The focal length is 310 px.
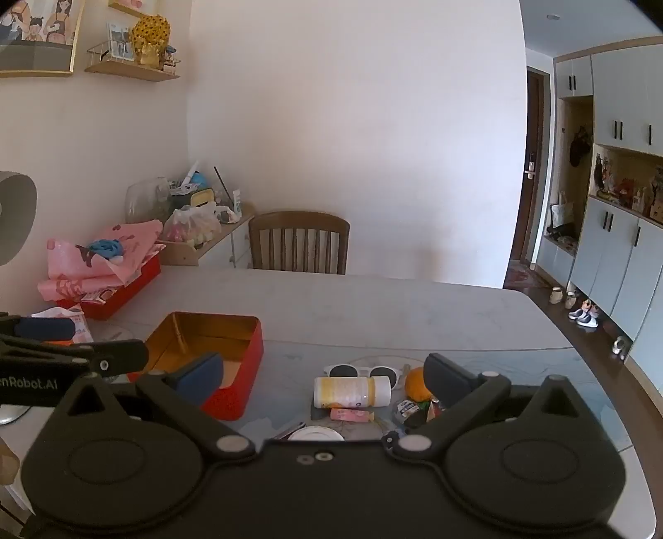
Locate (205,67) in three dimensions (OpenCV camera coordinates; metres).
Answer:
(-0.567, -1.009, 1.096)

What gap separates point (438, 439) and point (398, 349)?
1.644ft

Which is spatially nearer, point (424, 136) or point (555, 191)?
point (424, 136)

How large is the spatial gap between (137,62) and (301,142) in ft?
2.567

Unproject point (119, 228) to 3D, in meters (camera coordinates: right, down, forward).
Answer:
(-0.605, -0.162, 0.743)

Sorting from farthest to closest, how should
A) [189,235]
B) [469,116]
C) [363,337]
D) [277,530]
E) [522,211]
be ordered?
[522,211] > [469,116] > [189,235] > [363,337] > [277,530]

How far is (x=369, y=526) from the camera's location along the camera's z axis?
0.037 meters

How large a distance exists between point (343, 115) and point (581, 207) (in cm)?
255.2

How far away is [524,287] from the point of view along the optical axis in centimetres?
241.8

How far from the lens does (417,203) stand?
1.325 metres

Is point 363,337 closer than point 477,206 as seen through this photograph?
Yes

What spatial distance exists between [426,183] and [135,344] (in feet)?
4.432

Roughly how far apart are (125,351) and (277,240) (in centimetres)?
128.7

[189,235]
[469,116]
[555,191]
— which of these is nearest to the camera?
[189,235]

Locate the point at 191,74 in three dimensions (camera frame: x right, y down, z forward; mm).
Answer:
(-644, -995, 1111)

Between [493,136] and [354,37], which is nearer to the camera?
[354,37]

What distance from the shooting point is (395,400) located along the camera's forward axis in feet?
1.407

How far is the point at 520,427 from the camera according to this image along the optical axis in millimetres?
55

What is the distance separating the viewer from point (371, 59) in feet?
3.460

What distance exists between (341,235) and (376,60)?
0.804 meters

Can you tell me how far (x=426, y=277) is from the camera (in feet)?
4.841

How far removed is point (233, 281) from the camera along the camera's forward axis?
0.780 meters

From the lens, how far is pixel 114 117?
0.750 meters
